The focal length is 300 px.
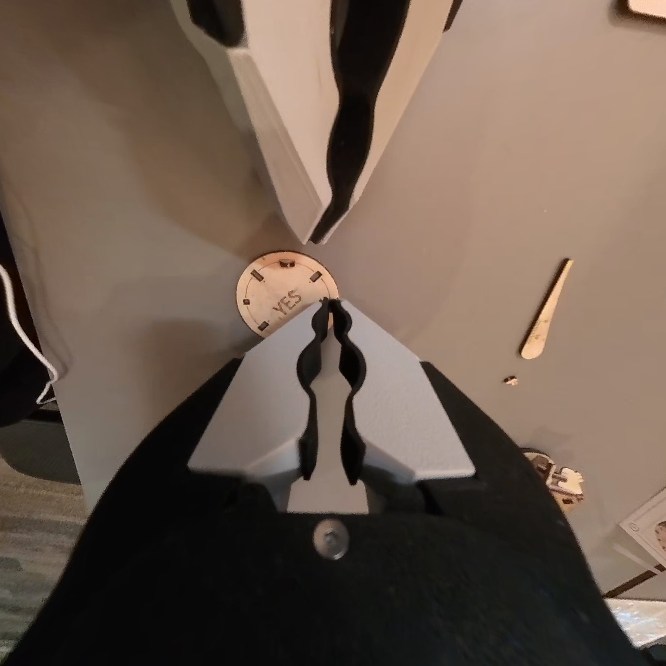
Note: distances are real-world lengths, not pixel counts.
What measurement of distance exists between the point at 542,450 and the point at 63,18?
340 millimetres

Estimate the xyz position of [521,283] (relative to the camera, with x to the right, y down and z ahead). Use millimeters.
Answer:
(97, -26, 156)

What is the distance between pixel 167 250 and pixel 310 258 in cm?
6.8

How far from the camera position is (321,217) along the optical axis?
0.335 ft

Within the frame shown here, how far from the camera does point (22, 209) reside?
0.134 metres

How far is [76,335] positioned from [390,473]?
0.189m

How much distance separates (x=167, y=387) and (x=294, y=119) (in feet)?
0.583

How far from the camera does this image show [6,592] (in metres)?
2.049

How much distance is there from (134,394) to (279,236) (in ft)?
0.466

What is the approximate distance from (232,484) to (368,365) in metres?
0.049

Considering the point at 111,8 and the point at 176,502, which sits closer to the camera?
the point at 176,502

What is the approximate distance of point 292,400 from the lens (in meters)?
0.081

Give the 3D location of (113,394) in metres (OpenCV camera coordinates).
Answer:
(-0.140, 0.039, 0.193)

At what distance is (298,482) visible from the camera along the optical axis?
0.247 meters

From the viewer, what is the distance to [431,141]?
122 millimetres

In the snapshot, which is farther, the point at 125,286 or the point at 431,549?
the point at 125,286

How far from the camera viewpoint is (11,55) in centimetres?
10.6

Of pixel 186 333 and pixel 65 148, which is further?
pixel 186 333

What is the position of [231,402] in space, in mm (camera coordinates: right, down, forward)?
(-27, 18, 80)

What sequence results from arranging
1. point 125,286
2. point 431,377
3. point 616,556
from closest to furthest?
point 431,377
point 125,286
point 616,556

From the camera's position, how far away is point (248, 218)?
0.450 ft

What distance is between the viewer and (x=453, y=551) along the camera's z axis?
0.161 ft

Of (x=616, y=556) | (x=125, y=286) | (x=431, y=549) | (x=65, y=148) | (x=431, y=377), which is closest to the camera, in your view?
(x=431, y=549)
